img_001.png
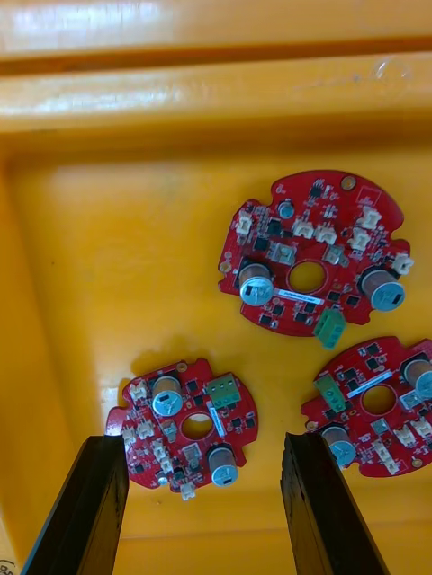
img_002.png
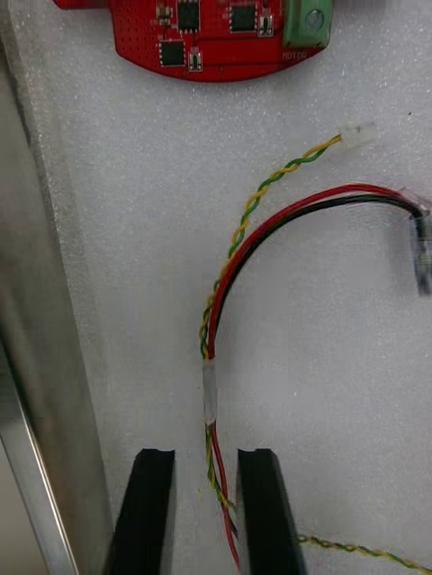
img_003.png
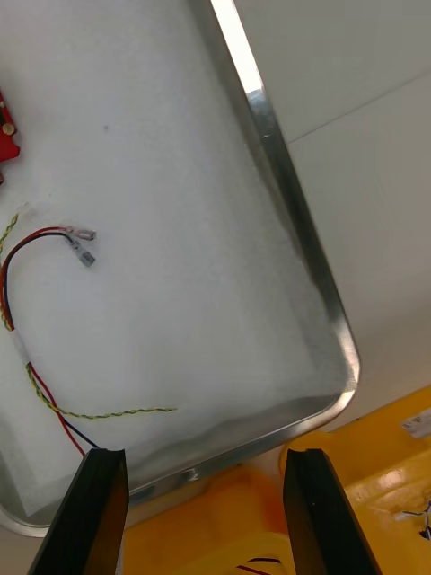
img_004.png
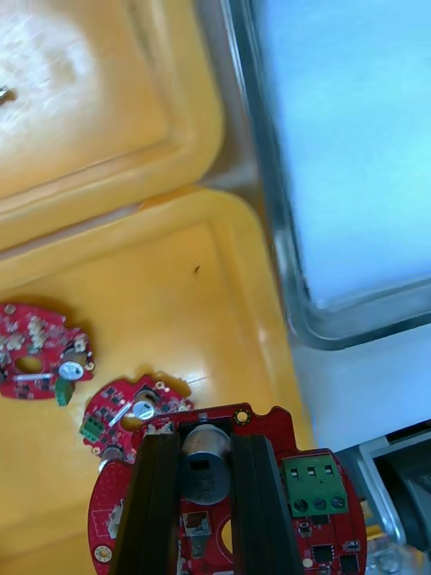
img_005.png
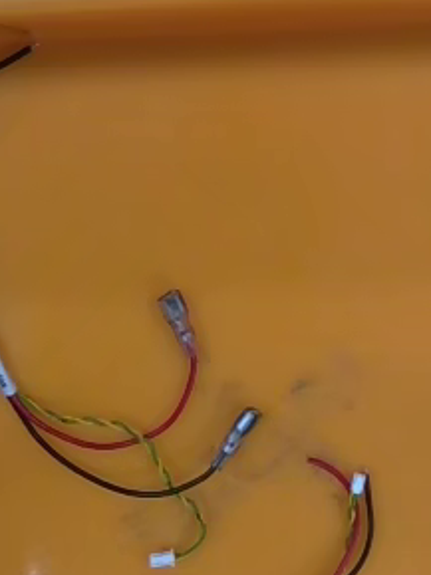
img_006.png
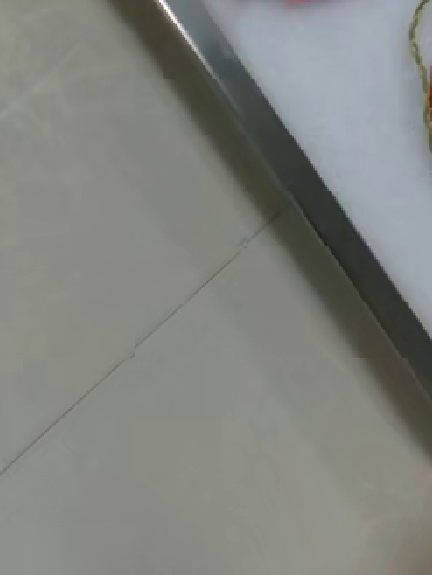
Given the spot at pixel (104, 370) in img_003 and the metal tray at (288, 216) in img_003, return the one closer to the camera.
The metal tray at (288, 216) in img_003
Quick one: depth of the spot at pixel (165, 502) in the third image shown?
0.269 meters
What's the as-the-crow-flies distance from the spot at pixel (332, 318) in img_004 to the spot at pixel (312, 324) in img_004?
0.022 meters
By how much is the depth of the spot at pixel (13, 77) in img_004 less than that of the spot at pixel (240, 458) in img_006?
0.064 meters
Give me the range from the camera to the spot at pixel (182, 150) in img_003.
0.216 meters
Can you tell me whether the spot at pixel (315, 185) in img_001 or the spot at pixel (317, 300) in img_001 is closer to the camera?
The spot at pixel (315, 185) in img_001
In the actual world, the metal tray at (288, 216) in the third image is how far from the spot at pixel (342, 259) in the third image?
0.061 meters
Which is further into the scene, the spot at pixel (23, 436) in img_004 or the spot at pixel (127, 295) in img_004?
The spot at pixel (23, 436) in img_004
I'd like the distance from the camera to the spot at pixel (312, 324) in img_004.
0.257 meters
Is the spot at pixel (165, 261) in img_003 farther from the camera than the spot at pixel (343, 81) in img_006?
No
